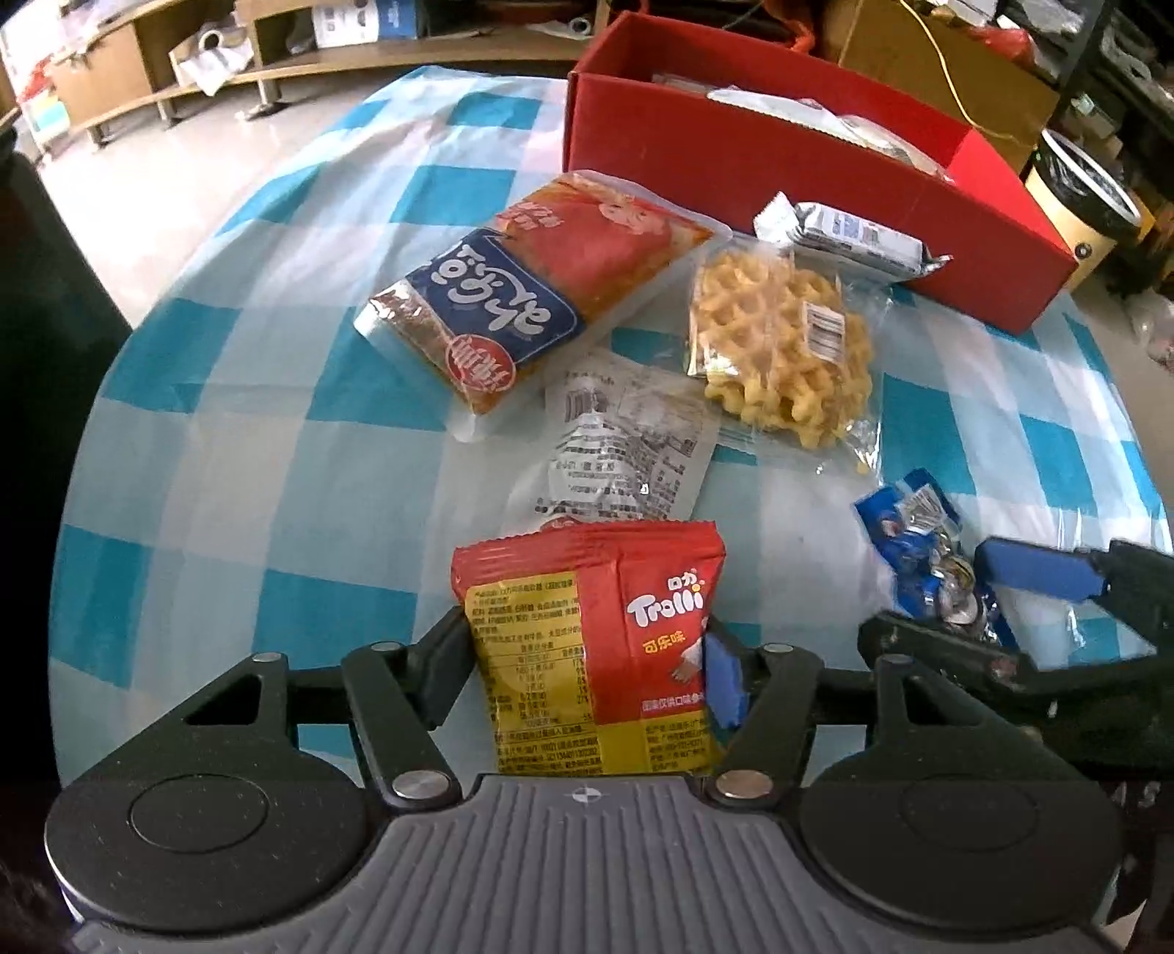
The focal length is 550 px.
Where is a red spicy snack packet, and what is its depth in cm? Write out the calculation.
Pixel: (588, 621)
Endpoints: (476, 653), (701, 644)
Size in the image = √((701 − 476)² + (653 − 644)²) = 225 px
Real size ≈ 5.8 cm
Depth = focal length × real size / size in the image = 550 × 5.8 / 225 = 14.2 cm
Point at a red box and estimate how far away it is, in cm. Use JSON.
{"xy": [719, 160], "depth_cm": 21.6}
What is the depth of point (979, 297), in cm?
23.5
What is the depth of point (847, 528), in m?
0.185
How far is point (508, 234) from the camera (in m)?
0.188
